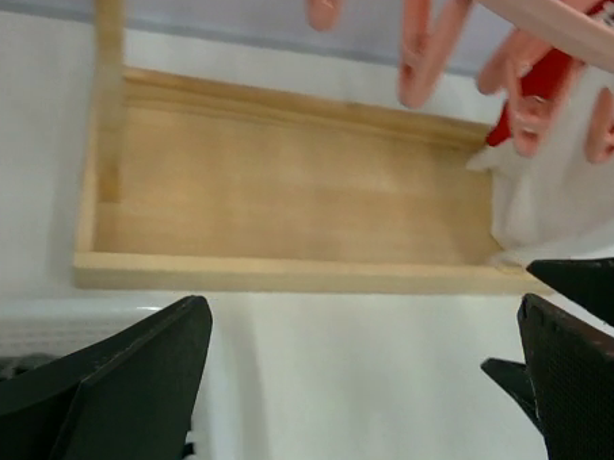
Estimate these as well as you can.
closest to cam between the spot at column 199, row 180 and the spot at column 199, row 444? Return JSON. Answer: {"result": "spot at column 199, row 444"}
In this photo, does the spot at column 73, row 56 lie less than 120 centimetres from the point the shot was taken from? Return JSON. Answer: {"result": true}
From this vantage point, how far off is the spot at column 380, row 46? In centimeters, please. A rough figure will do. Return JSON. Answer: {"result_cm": 80}
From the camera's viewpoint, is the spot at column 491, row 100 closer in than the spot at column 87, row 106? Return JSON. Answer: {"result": false}
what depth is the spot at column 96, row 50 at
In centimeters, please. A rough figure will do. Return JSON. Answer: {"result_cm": 38}
